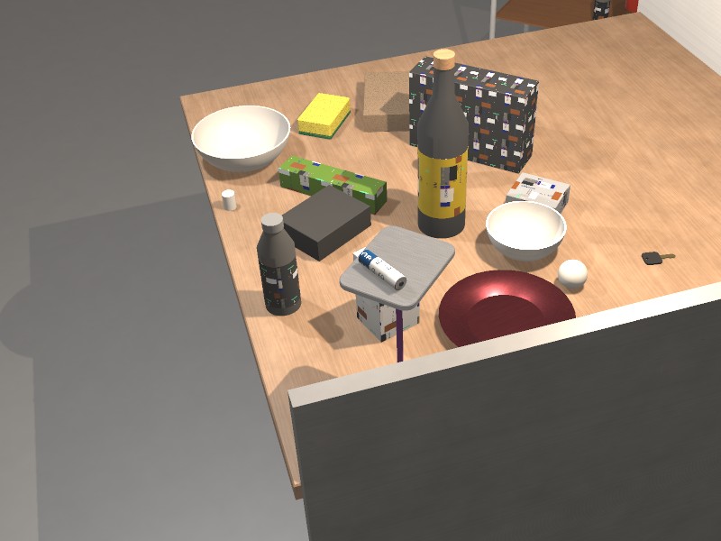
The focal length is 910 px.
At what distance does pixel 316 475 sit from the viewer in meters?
0.809

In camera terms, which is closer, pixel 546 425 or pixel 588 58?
pixel 546 425

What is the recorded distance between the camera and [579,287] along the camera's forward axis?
133.0 centimetres

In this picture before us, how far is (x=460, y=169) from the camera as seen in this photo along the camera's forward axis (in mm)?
1371

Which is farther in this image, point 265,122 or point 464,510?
point 265,122

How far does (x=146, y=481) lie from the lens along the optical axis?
2008 mm

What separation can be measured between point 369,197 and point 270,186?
0.197 meters

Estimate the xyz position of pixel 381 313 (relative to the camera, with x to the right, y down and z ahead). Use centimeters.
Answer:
(2.9, 5.8, 124.1)

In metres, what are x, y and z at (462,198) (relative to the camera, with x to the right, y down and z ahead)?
(0.159, -0.111, 1.414)

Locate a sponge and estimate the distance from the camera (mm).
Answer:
(323,115), 1680 mm

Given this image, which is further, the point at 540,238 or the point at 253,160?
the point at 253,160

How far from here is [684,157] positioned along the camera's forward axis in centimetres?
158.6

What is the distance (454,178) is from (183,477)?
102.0cm

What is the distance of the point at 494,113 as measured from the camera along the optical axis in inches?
59.83

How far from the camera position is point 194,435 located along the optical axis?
210.0 cm

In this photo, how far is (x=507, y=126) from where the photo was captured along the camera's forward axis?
152.2 cm

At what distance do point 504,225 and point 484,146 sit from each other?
198 millimetres

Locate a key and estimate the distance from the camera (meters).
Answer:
(655, 258), 1.382 meters

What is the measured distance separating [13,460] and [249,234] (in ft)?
3.207

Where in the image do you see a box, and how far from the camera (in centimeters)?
[386, 101], 170.2 centimeters
